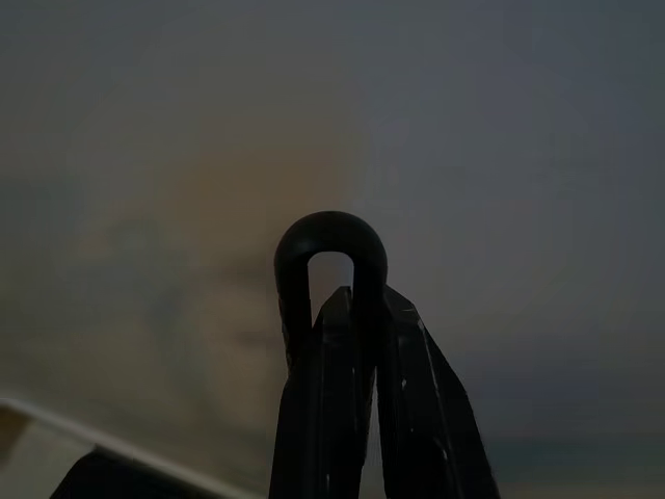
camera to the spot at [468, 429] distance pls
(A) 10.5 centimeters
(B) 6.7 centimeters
B
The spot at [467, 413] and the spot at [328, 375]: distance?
2.4 centimeters
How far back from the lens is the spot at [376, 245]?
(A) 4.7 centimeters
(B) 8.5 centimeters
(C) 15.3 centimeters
B
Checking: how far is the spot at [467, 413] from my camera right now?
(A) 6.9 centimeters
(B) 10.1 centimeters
A
